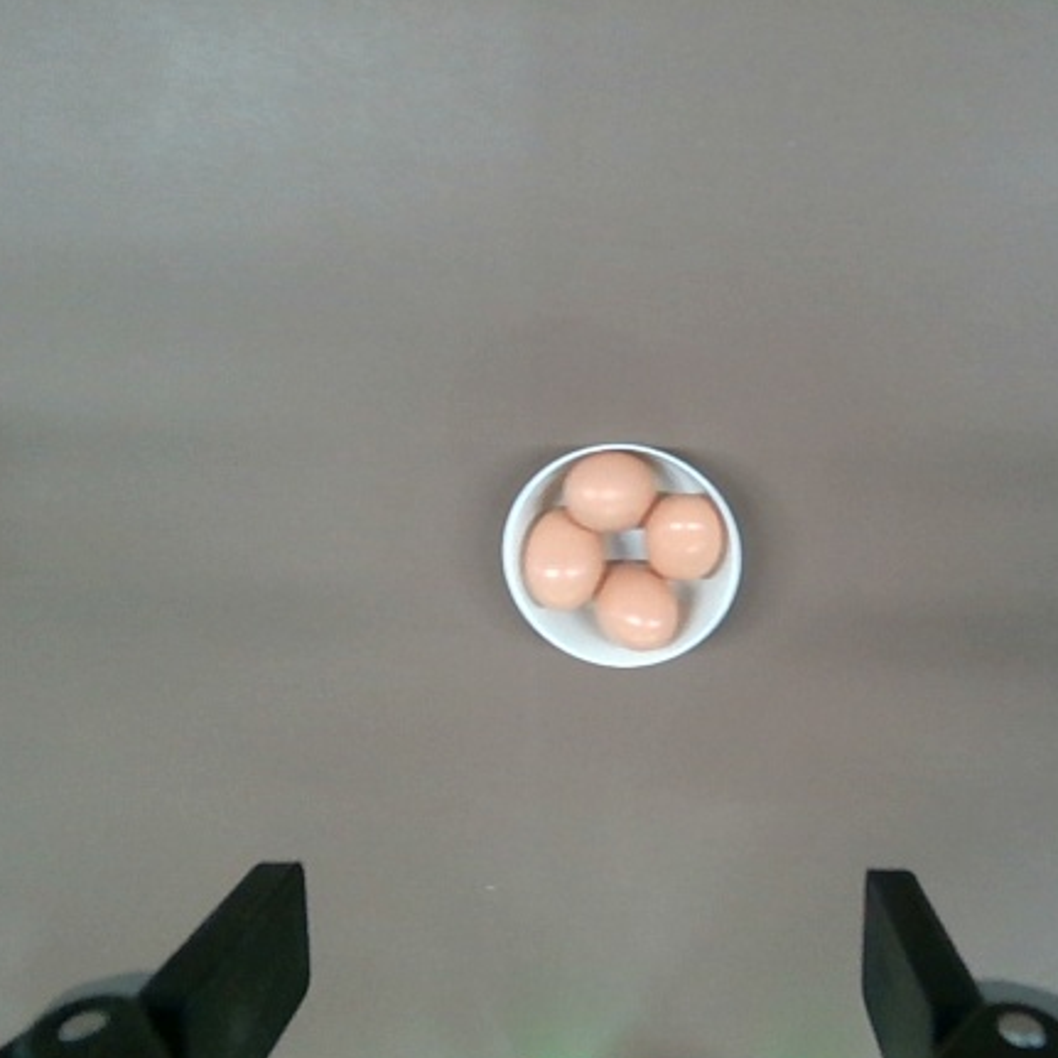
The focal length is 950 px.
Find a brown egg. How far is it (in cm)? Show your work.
Position in the image: (637, 607)
Endpoints: (598, 594), (679, 621)
Span in pixels = sqrt((679 - 598)^2 + (621 - 594)^2) = 85 px
Physical span: about 4.4 cm
Distance = focal length * physical span / span in pixels = 950 * 4.4 / 85 = 49.2 cm
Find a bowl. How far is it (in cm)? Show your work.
Position in the image: (570, 632)
Endpoints: (501, 556), (740, 556)
Span in pixels = 740 - 501 = 239 px
Physical span: about 12.1 cm
Distance = focal length * physical span / span in pixels = 950 * 12.1 / 239 = 48.1 cm
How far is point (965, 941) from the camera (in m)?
0.599
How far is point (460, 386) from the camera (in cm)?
50.3
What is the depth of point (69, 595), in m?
0.556
